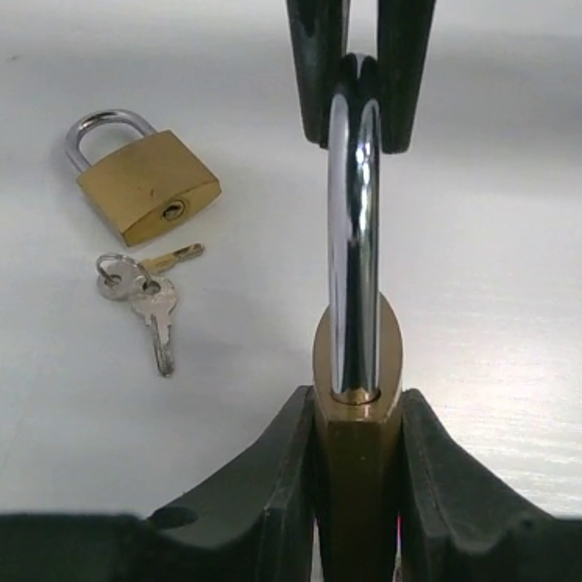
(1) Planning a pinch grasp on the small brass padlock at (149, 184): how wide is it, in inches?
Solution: approx. 1.4 in
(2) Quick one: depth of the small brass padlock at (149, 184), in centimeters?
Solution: approx. 19.6 cm
